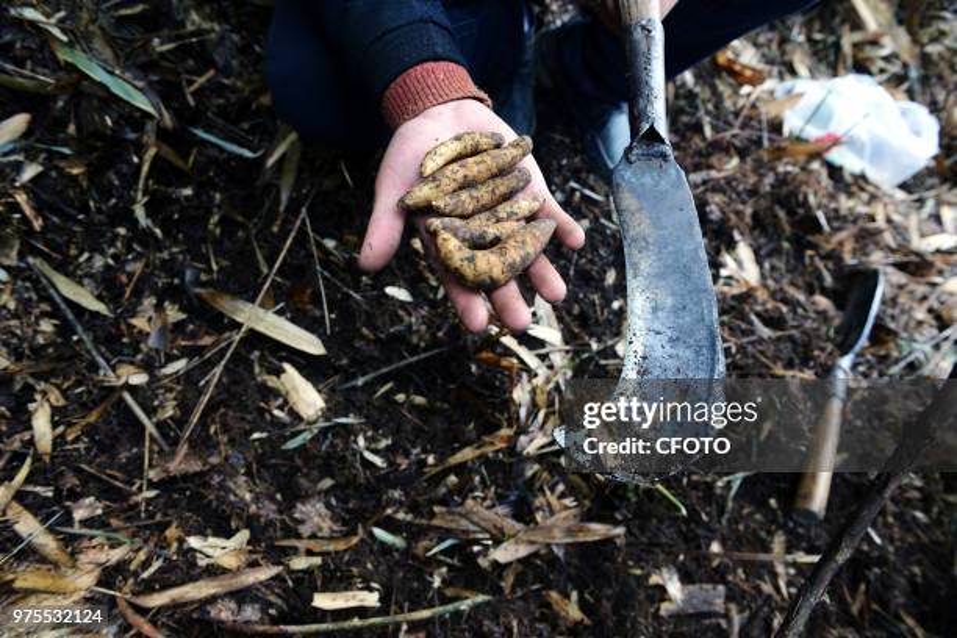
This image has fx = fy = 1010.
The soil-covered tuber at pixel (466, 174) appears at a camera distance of 785 millimetres.
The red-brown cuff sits 806 millimetres from the camera.
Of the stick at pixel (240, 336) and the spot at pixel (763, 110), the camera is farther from the spot at pixel (763, 110).
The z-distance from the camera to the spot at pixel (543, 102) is 1118 millimetres.
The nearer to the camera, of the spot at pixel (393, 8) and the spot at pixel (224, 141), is the spot at pixel (393, 8).
